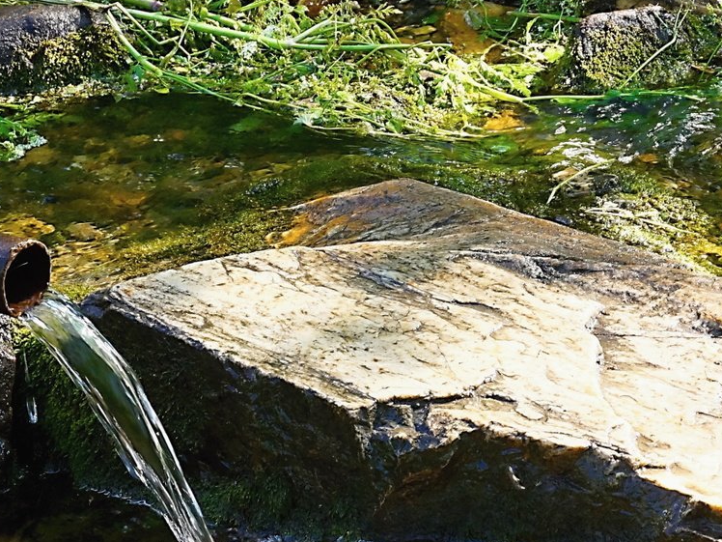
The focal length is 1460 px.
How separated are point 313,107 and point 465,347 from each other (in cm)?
215

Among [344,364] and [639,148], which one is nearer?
[344,364]

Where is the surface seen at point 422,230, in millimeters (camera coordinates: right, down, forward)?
(173, -114, 4133)

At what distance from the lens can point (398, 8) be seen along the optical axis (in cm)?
669

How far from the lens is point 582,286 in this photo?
3748mm

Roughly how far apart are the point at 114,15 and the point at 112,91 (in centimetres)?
33

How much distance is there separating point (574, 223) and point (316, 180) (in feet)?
2.95

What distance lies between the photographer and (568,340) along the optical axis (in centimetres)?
349

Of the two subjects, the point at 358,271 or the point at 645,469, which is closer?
the point at 645,469

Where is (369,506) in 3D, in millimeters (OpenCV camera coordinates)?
(18, 523, 3220)

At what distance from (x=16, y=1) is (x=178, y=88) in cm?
85

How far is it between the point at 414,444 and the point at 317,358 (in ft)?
1.09

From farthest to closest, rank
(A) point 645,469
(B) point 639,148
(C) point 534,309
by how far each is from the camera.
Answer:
(B) point 639,148 > (C) point 534,309 > (A) point 645,469

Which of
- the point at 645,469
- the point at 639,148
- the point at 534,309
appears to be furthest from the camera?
the point at 639,148

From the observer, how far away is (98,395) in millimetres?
3437

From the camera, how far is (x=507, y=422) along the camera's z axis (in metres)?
3.13

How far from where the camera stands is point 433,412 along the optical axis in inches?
124

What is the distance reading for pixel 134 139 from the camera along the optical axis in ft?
17.4

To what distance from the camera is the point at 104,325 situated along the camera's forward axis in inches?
136

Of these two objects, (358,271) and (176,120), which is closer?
(358,271)

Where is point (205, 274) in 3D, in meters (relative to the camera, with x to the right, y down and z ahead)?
(-0.39, 0.01, 3.64)

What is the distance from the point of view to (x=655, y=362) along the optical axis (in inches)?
136

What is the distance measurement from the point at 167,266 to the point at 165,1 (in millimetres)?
2078
